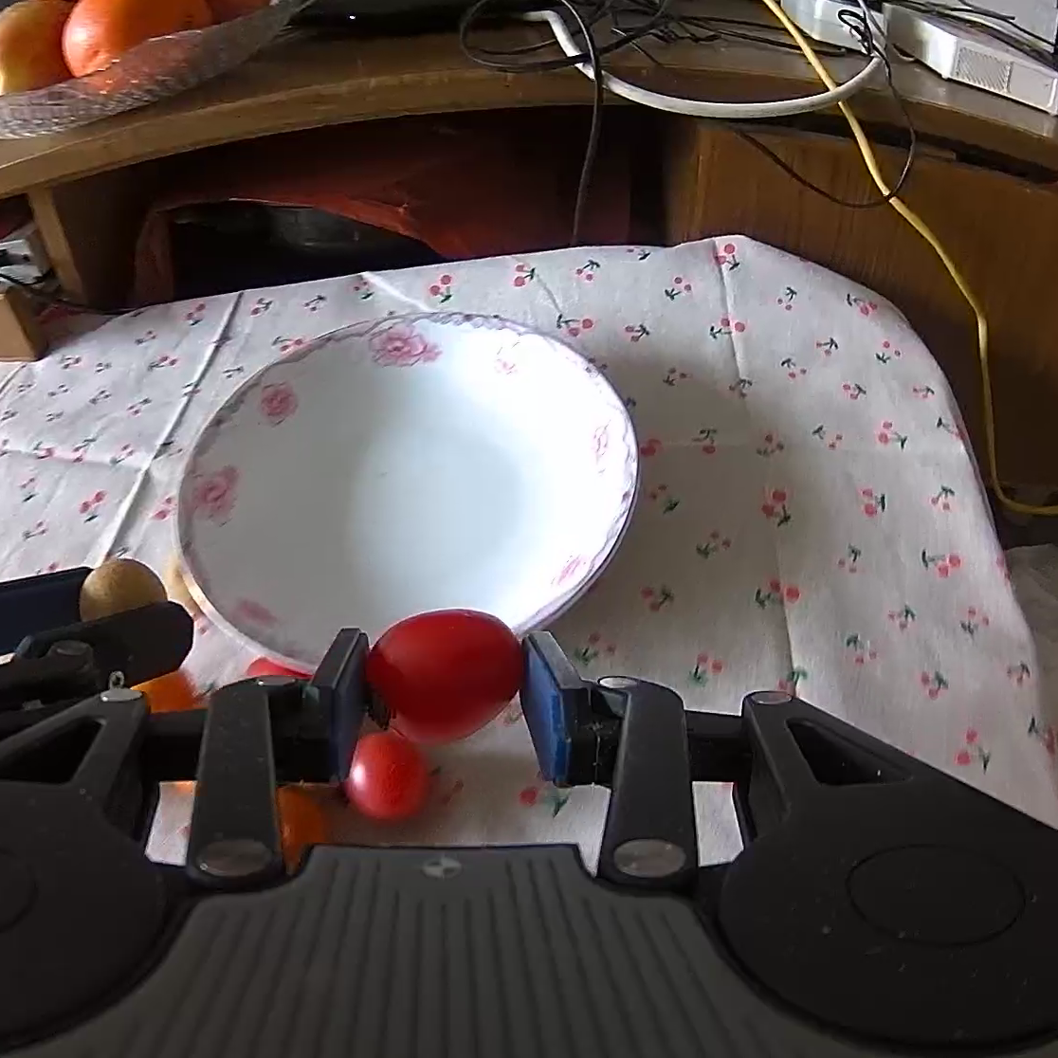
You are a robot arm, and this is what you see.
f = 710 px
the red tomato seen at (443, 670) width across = 0.03 m
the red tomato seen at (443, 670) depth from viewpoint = 0.13 m
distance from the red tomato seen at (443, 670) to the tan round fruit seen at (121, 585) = 0.09 m
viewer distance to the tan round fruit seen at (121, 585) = 0.17 m
